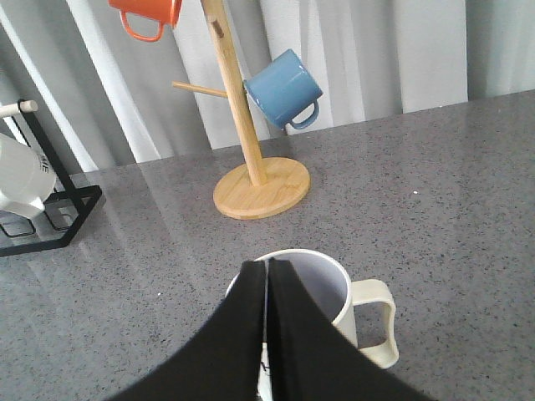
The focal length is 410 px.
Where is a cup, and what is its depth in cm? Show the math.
Location: (282, 89)
Edge pixels: (263, 113), (311, 77)
Size in pixels = √((311 - 263)² + (113 - 77)²) = 60 px
True size ≈ 6.6 cm
Distance = focal length × true size / size in pixels = 410 × 6.6 / 60 = 45.1 cm
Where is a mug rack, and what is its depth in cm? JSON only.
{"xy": [53, 230], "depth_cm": 56.7}
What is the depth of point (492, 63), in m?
0.61
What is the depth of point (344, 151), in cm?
59.2
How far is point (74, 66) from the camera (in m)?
0.65
